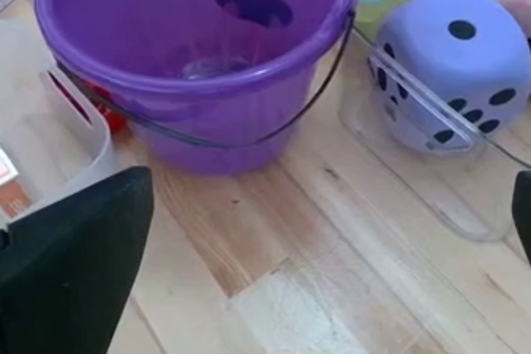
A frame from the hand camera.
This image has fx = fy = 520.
Prompt: I want to know how far the purple die at (x=451, y=35) is from the camera. Give it in mm. Tell me briefly.
Response: Its depth is about 313 mm.

Prompt: Relative to my gripper, is the purple die at (x=451, y=35) on the left or the right? Tell me briefly.
Response: Right, no doubt.

